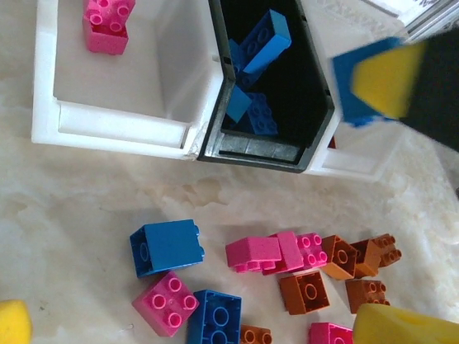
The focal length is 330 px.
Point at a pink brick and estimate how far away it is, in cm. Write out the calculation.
Pixel: (167, 303)
Endpoints: (148, 322), (187, 288)
Size in the image = √((187 - 148)² + (322 - 288)²) = 52 px
Physical size ≈ 3.5 cm
Distance from the camera = focal length × physical size / size in the image = 330 × 3.5 / 52 = 22.2 cm
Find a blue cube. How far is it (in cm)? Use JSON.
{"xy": [269, 39], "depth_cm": 28.9}
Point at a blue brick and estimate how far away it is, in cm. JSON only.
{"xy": [214, 325], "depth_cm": 22.7}
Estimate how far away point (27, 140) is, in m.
0.230
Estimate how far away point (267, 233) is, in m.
0.306
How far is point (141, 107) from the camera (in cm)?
28.5
